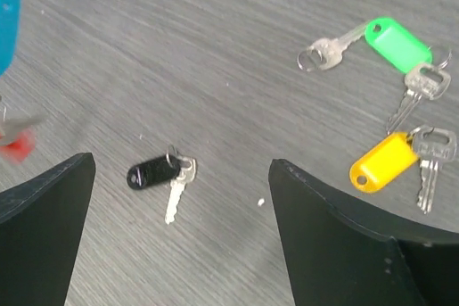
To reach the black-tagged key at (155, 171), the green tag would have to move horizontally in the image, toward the left.
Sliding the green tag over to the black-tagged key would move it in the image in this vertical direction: down.
